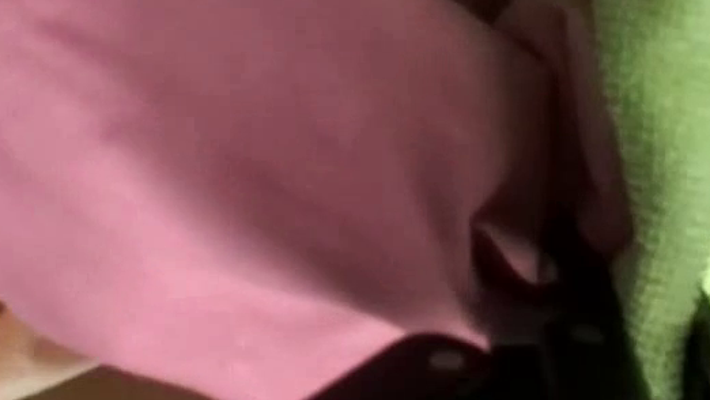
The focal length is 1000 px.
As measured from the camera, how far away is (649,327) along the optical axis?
0.132 meters

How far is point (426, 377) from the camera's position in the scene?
117 millimetres

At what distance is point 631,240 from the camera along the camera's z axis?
13.4 cm

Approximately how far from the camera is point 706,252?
13.0cm

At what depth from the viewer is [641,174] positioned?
129 millimetres

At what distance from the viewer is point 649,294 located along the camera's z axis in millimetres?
131

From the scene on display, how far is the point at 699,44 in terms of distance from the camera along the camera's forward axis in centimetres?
12.4

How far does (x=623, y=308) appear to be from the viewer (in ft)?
0.441

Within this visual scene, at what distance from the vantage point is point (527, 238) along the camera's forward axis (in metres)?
0.153
